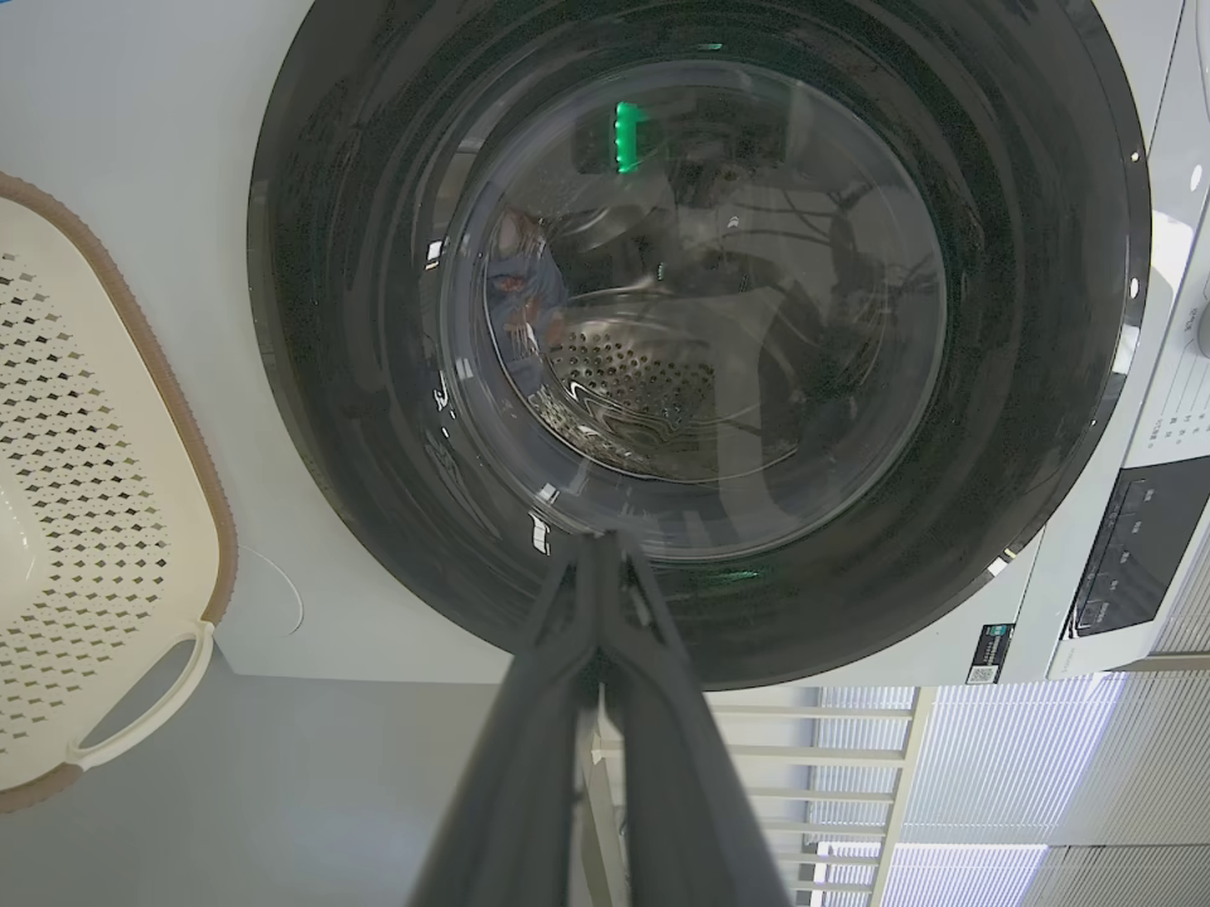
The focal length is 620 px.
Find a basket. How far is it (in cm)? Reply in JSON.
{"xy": [25, 417], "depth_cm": 38.4}
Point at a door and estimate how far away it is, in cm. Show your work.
Position in the image: (340, 253)
Edges: (260, 345), (1121, 345)
Size in the image = 1121 - 260 = 861 px
Real size ~ 44.5 cm
Distance = focal length * real size / size in the image = 620 * 44.5 / 861 = 32.0 cm
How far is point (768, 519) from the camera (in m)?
0.40
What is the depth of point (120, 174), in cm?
34.3
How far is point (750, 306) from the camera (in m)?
0.37
